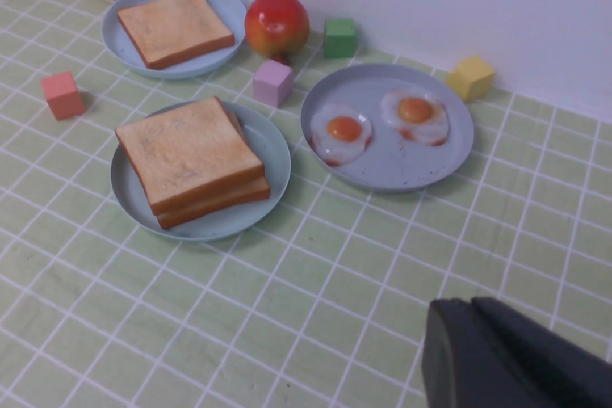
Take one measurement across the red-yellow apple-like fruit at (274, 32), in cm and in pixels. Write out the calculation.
Physical size ≈ 7.5 cm
Opposite edges: (246, 32), (309, 32)
Apparent size = 309 − 246 = 63 px
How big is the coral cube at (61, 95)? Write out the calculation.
Physical size ≈ 4.9 cm
Opposite edges: (54, 75), (70, 117)
Apparent size = √((70 − 54)² + (117 − 75)²) = 45 px
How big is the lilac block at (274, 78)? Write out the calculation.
Physical size ≈ 4.8 cm
Opposite edges: (264, 103), (280, 64)
Apparent size = √((280 − 264)² + (103 − 64)²) = 42 px
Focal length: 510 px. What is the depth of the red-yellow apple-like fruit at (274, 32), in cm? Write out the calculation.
Depth = focal length × physical size ÷ apparent size = 510 × 7.5 ÷ 63 = 60.7 cm
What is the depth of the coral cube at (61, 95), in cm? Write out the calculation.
Depth = focal length × physical size ÷ apparent size = 510 × 4.9 ÷ 45 = 55.5 cm
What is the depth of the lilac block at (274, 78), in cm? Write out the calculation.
Depth = focal length × physical size ÷ apparent size = 510 × 4.8 ÷ 42 = 58.3 cm
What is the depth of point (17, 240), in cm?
50.6
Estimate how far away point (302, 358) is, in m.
0.439
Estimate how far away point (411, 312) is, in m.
0.461
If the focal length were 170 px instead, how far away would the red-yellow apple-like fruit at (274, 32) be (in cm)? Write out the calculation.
Depth = focal length × physical size ÷ apparent size = 170 × 7.5 ÷ 63 = 20.2 cm
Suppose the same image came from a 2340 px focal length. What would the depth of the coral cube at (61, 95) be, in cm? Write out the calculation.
Depth = focal length × physical size ÷ apparent size = 2340 × 4.9 ÷ 45 = 254.8 cm
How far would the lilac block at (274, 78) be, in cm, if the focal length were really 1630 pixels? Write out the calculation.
Depth = focal length × physical size ÷ apparent size = 1630 × 4.8 ÷ 42 = 186.3 cm
